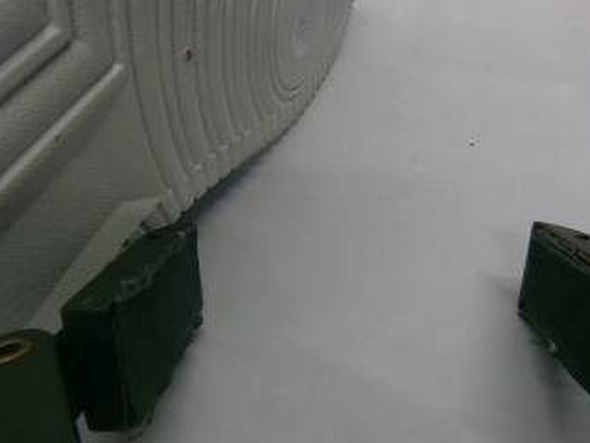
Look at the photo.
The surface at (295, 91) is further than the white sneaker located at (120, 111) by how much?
around 0.060 m

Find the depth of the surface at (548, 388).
around 0.081 m

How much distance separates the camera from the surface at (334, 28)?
around 0.157 m

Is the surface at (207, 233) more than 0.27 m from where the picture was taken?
no

